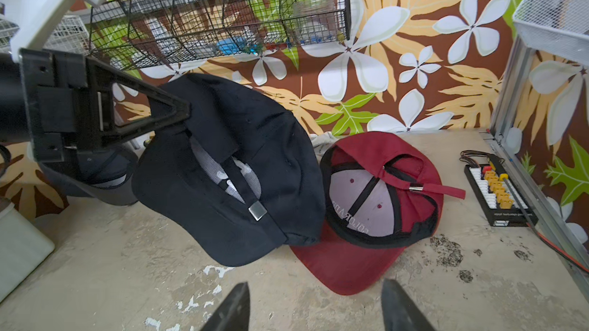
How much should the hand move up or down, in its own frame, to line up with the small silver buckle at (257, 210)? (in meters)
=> In gripper coordinates, the vertical correction needed to align with the small silver buckle at (257, 210) is 0.089 meters down.
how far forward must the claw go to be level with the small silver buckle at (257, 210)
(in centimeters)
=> Estimated 16.5 centimeters.
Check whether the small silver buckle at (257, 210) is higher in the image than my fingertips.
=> Yes.
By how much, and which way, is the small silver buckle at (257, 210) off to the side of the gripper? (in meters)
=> 0.069 meters to the left to line up with the small silver buckle at (257, 210).
